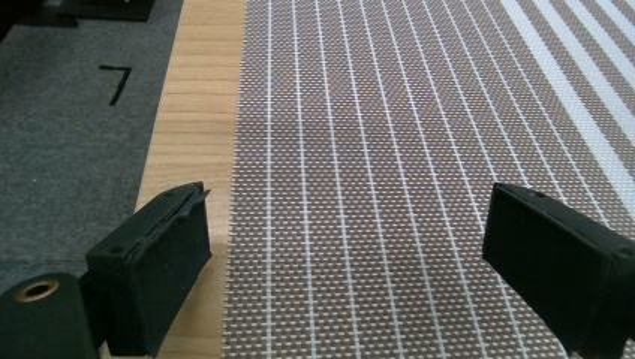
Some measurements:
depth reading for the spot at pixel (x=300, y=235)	4.3 in
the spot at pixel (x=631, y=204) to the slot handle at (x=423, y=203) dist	not visible
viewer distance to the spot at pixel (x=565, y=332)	2.7 in
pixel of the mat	(x=360, y=186)
